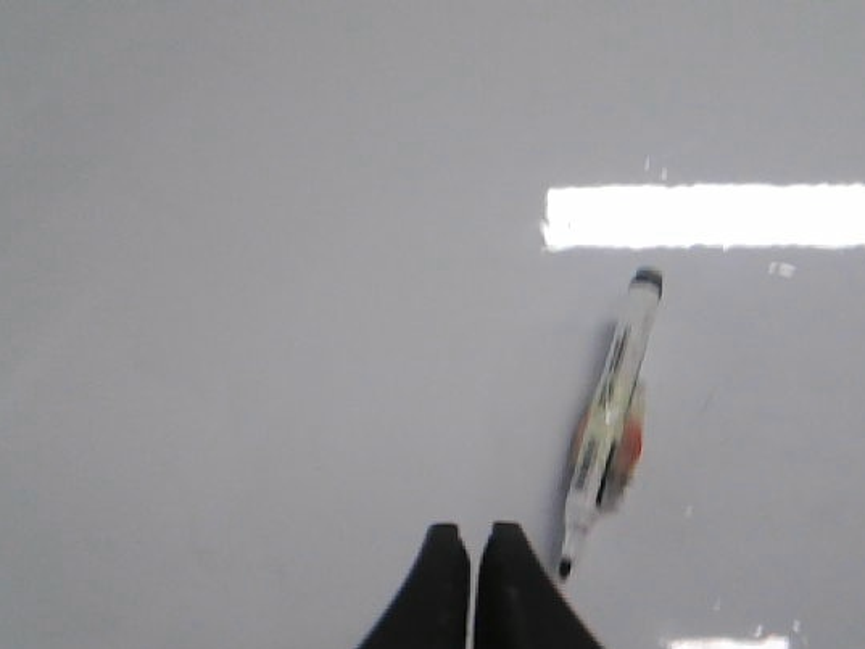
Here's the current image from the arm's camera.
To center the gripper on the white marker seen at (606, 454), go left or right?
(1) right
(2) left
(1)
Compute the distance along the gripper's forward axis from the finger tips to the white marker seen at (606, 454).
(1) 20 cm
(2) 11 cm
(1)
